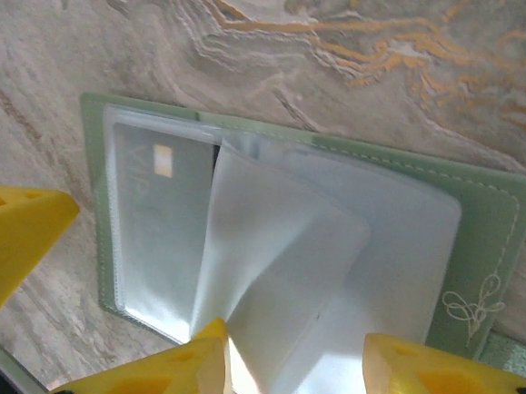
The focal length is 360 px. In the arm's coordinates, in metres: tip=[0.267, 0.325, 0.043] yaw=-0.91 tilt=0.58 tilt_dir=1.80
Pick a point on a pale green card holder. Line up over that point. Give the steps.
Pale green card holder: at (498, 200)
Where the gripper would land: (331, 315)
Offset right in the picture ≈ 0.043 m
Offset up in the picture ≈ 0.039 m
Picture right, in the arm's axes = (cos(yaw), sin(yaw)) = (cos(-0.91), sin(-0.91)) = (0.614, -0.790)
Picture up, in the arm's axes = (-sin(yaw), cos(yaw)) = (0.790, 0.614)
Move = offset right × picture right + offset up × picture up = 0.043 × (0.614, -0.790) + 0.039 × (0.790, 0.614) = (0.057, -0.010) m
Goal = tip + move = (0.267, 0.325) + (0.057, -0.010) = (0.324, 0.315) m
Distance to move = √(0.057² + (-0.010)²) = 0.058 m
Lined up already (within 0.02 m)? 0.058 ≥ 0.02, so no
